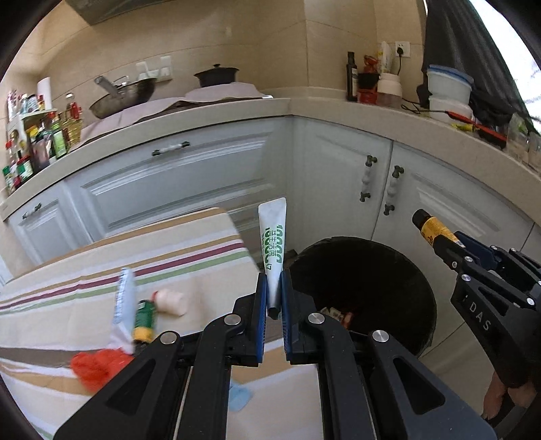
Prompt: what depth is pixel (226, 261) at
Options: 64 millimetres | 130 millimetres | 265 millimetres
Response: 265 millimetres

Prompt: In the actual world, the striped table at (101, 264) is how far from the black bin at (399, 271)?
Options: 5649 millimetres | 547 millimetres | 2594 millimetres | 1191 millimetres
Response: 547 millimetres

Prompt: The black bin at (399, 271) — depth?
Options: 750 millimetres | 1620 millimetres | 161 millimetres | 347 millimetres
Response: 347 millimetres

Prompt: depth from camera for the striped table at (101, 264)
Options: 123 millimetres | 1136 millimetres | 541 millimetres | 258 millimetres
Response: 258 millimetres

